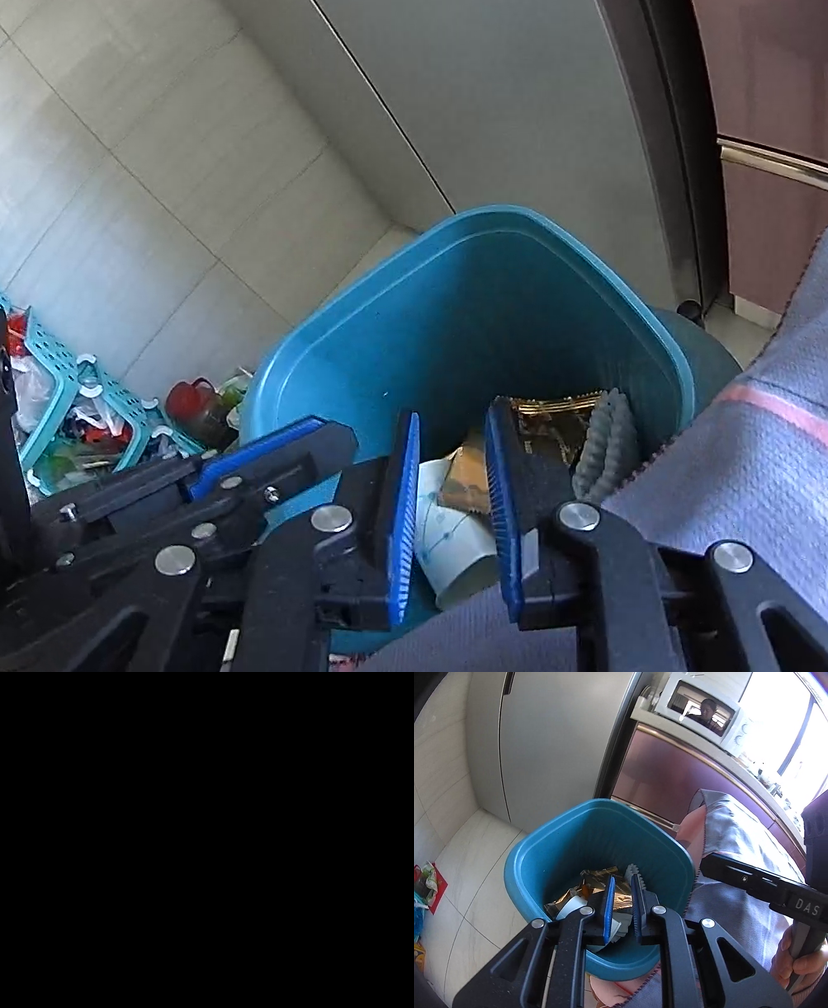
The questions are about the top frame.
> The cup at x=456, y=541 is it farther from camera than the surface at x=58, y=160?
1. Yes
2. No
2
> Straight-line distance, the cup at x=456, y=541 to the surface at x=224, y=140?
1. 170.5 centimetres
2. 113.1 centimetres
2
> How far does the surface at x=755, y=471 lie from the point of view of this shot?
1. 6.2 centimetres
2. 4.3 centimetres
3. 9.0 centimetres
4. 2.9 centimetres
3
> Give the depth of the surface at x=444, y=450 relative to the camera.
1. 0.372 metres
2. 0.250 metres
1
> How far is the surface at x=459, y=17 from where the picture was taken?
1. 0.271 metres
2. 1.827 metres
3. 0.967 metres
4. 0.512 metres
4
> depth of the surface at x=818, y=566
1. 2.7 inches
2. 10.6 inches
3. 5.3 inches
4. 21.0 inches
1
